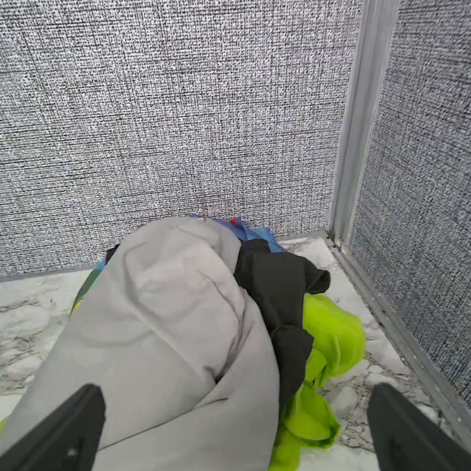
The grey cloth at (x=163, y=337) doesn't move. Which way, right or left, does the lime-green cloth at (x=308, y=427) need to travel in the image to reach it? left
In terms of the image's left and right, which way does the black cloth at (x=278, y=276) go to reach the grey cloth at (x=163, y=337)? left
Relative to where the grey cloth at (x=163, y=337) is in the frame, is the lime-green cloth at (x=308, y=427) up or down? down
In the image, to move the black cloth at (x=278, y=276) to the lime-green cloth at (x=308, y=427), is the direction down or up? down
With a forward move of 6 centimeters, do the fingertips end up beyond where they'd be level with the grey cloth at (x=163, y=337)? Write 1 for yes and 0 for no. 0
